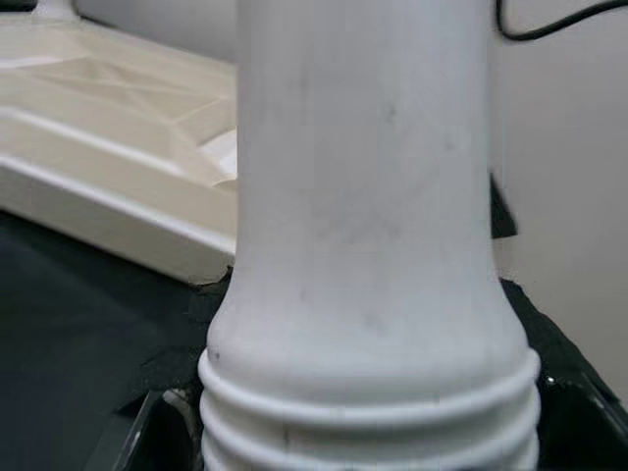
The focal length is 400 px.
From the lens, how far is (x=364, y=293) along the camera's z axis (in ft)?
0.191

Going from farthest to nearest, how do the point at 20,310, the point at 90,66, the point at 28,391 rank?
the point at 90,66
the point at 20,310
the point at 28,391

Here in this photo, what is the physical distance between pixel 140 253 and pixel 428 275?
0.690 ft

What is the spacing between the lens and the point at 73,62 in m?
0.429

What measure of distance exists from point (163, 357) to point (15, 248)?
240 mm

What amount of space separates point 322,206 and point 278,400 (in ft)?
0.095

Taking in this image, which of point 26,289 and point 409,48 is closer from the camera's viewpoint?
point 409,48

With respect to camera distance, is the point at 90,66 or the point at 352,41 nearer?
the point at 352,41

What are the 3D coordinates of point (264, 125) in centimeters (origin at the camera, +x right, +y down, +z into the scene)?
(-0.9, -1.9, 6.7)

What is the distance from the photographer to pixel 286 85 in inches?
2.55

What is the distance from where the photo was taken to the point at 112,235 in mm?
231

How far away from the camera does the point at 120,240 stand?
9.10 inches

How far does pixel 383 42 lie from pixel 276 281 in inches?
1.59

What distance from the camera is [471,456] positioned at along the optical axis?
55mm

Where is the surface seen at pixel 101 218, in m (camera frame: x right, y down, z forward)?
(-0.125, -0.011, 0.228)

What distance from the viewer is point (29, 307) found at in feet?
0.690

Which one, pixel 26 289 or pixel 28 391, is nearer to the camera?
pixel 28 391

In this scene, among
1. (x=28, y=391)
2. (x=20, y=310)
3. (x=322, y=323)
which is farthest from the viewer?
(x=20, y=310)

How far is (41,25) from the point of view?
520 mm

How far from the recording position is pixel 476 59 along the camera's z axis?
65 millimetres

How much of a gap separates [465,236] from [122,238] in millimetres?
217

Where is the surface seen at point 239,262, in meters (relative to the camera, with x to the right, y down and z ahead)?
(-0.013, 0.004, 0.067)
